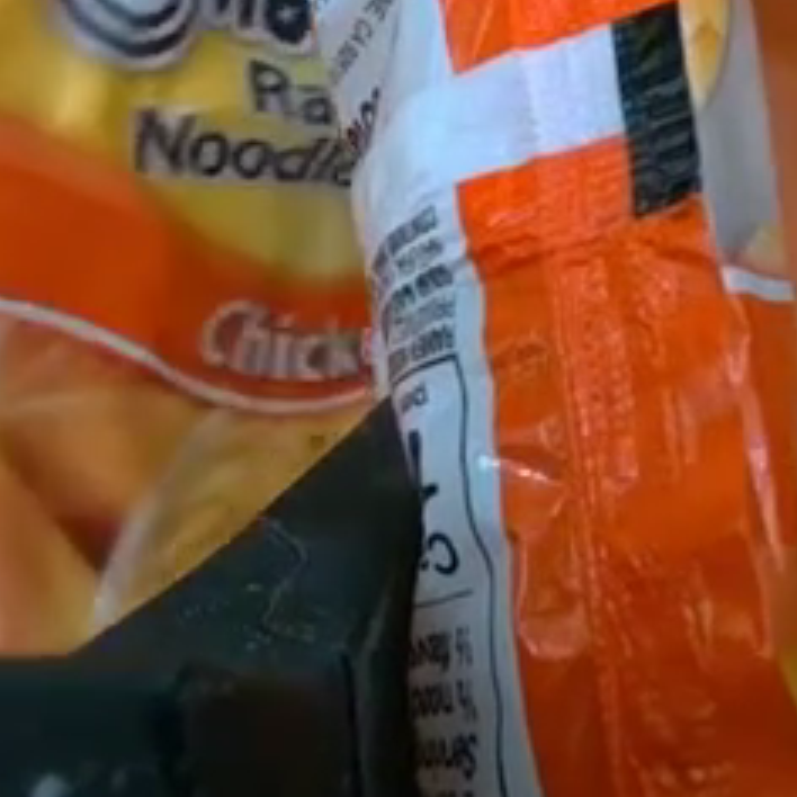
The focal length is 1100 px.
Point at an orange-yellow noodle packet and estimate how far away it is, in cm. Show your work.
Pixel: (542, 133)
Endpoints: (368, 263), (773, 209)
Span in the image = sqrt((773 - 368)**2 + (263 - 209)**2) = 409 px
True span ~ 3.0 cm
Distance = focal length * true span / span in the image = 1100 * 3.0 / 409 = 8.1 cm
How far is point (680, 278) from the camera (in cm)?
7.0
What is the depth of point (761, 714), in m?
0.066
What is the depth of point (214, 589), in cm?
6.4
